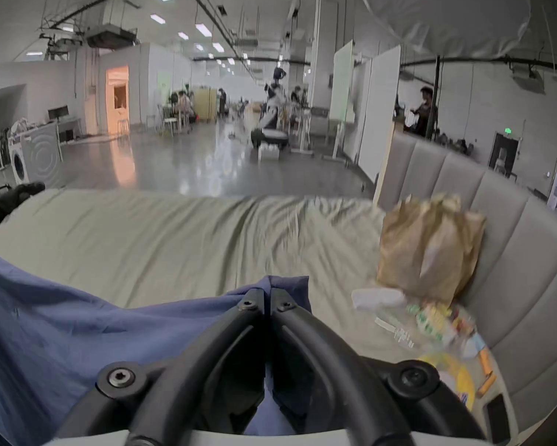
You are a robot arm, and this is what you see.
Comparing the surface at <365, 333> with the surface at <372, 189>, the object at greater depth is the surface at <372, 189>.
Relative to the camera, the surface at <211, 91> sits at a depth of 557 centimeters.
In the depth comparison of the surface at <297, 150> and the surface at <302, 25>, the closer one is the surface at <297, 150>.
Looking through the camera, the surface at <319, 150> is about 402 centimeters away.
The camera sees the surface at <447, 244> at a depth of 40 centimeters.
